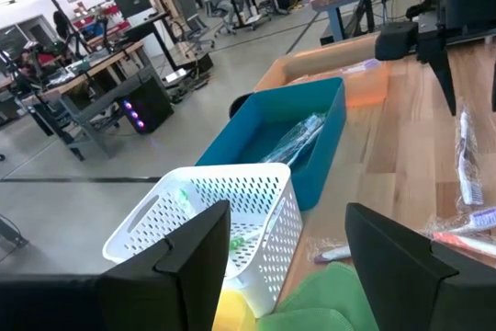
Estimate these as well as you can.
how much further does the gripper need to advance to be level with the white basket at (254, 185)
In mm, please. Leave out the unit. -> 241
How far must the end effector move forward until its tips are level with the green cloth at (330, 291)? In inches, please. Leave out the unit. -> 5.1
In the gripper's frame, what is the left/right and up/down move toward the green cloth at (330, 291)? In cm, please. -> right 5.1 / down 15.1
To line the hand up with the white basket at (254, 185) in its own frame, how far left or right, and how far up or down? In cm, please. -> left 2.4 / down 8.9
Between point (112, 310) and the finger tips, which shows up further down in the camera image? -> point (112, 310)
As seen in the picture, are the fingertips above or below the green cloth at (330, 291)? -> above
